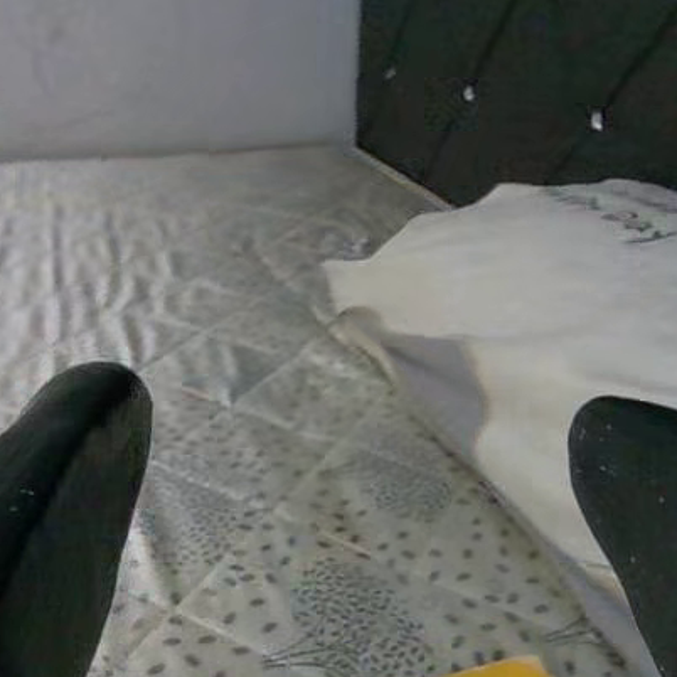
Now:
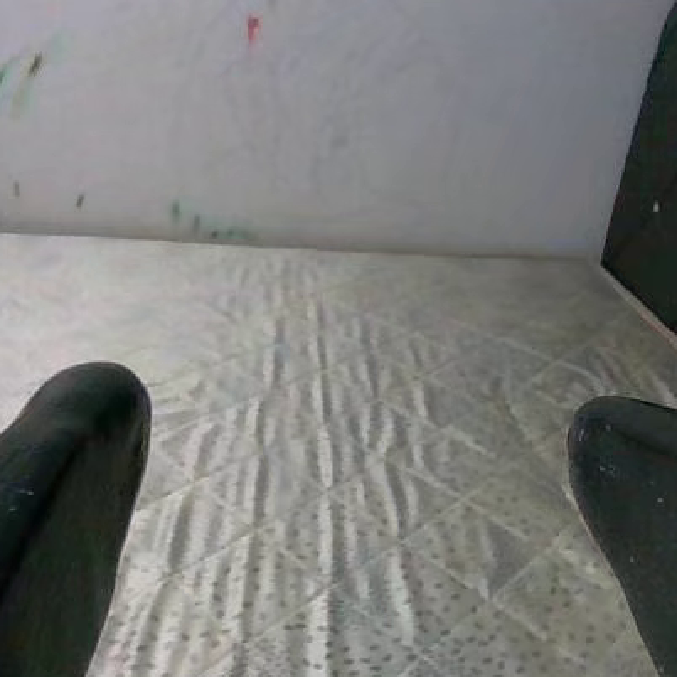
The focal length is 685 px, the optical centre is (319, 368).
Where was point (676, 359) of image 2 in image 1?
[424, 205]
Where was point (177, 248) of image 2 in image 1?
out of view
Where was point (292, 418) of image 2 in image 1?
[15, 292]
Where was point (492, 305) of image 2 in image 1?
[247, 185]
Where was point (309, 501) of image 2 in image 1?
[28, 358]
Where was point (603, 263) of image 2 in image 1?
[357, 144]
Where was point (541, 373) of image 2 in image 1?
[294, 229]
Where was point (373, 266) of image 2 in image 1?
[120, 168]
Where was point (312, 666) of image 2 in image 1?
hidden
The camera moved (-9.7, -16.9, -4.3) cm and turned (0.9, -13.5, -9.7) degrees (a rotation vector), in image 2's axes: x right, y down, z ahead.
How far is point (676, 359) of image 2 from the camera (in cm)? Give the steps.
In image 1: (424, 205)
Lens distortion: small
Without the rotation = (424, 205) rotated by (-0.9, 13.5, 9.7) degrees = (625, 241)
Disparity in y = 241 - 359 = -118 px
Pixels from centre = 241 - 368 = -127 px
Depth = (focal length * move down - pixels from centre * move ahead) / disparity = (685 * (-16.9) - (-127) * (-4.3)) / (-118) = (-11576.5 - 546.1) / (-118) = -12122.6 / (-118) = 102.7 cm
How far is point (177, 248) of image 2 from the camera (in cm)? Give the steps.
In image 1: out of view, so can't triangulate
Depth by eye ≈ 130.8 cm
